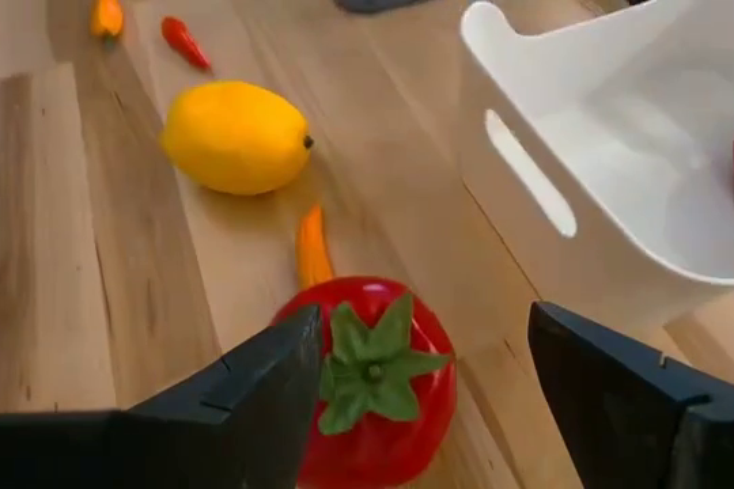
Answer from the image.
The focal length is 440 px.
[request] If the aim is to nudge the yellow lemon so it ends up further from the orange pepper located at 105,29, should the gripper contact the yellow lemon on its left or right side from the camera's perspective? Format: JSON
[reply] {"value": "left"}
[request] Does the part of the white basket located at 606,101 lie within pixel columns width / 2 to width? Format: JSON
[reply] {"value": "yes"}
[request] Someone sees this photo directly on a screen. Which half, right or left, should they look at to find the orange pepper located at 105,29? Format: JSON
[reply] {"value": "left"}
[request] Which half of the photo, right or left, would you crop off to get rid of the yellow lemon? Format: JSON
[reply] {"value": "left"}
